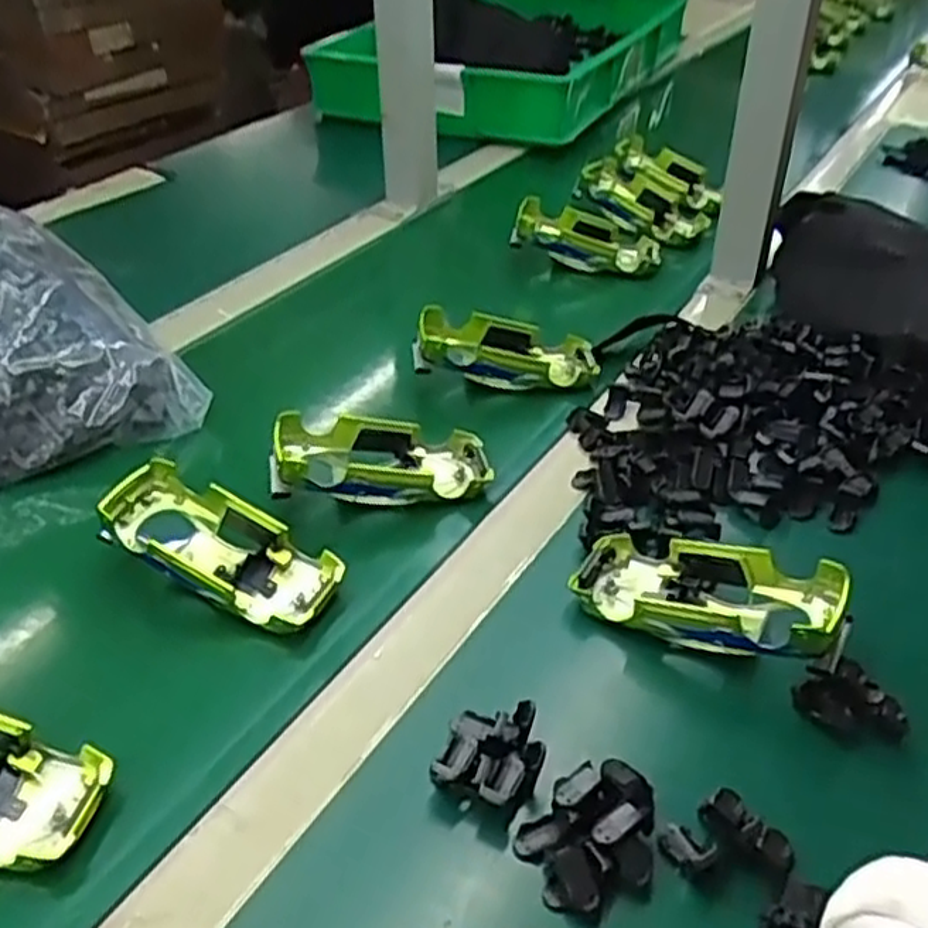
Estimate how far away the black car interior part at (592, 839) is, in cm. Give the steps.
Edge pixels: (587, 761), (587, 919)
Actual size ≈ 6.4 cm
Apparent size = 919 − 761 = 158 px
Focal length ≈ 900 px
Depth = focal length × actual size ÷ apparent size = 900 × 6.4 ÷ 158 = 36.5 cm
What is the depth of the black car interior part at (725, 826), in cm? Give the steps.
Edge pixels: (656, 841), (789, 841)
Actual size ≈ 5.4 cm
Apparent size = 789 − 656 = 133 px
Depth = focal length × actual size ÷ apparent size = 900 × 5.4 ÷ 133 = 36.5 cm
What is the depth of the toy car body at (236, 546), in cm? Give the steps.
Edge pixels: (114, 486), (325, 608)
Actual size ≈ 13.5 cm
Apparent size = √((325 − 114)² + (608 − 486)²) = 244 px
Depth = focal length × actual size ÷ apparent size = 900 × 13.5 ÷ 244 = 49.8 cm
